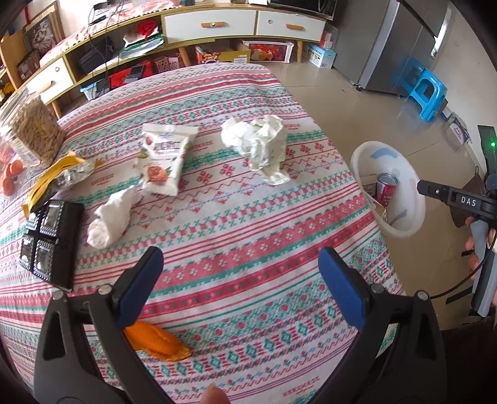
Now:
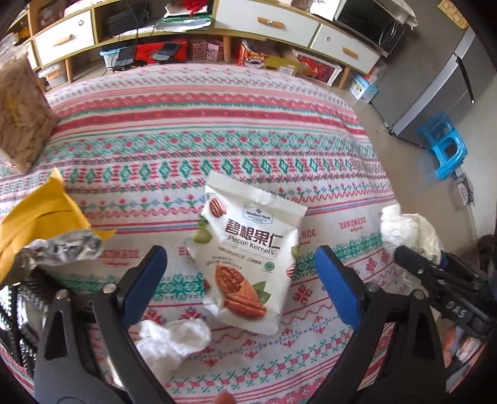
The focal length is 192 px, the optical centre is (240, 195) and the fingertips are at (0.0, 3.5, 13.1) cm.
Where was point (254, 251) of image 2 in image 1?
[167, 155]
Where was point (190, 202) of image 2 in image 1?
[139, 145]
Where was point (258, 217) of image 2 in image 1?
[166, 136]
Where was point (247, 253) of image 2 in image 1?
[164, 157]
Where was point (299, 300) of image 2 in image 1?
[201, 181]
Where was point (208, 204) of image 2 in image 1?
[145, 140]
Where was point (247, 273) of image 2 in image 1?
[163, 165]
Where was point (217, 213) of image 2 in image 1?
[149, 143]
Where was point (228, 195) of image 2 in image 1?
[153, 132]
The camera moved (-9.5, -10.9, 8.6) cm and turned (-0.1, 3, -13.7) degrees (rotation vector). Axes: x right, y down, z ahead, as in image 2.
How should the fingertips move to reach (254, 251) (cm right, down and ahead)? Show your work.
Match in image 1: (167, 155)
Lens distortion: too large to triangulate
Depth ≈ 12.7 cm
Right of the camera = (x - centre x) × depth / focal length = (254 - 240) × 12.7 / 192 = 0.9 cm
Down from the camera = (y - centre y) × depth / focal length = (251 - 195) × 12.7 / 192 = 3.7 cm
Offset = (right, down, depth) - fingertips = (0.9, 3.7, 12.7) - (0.0, 3.5, 13.1) = (0.9, 0.2, -0.4) cm
Between the fingers? yes
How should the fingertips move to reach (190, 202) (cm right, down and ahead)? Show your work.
Match in image 1: (139, 145)
Lens distortion: too large to triangulate
Depth ≈ 14.1 cm
Right of the camera = (x - centre x) × depth / focal length = (190 - 240) × 14.1 / 192 = -3.7 cm
Down from the camera = (y - centre y) × depth / focal length = (202 - 195) × 14.1 / 192 = 0.5 cm
Offset = (right, down, depth) - fingertips = (-3.7, 0.5, 14.1) - (0.0, 3.5, 13.1) = (-3.7, -3.0, 1.0) cm
Between the fingers? no
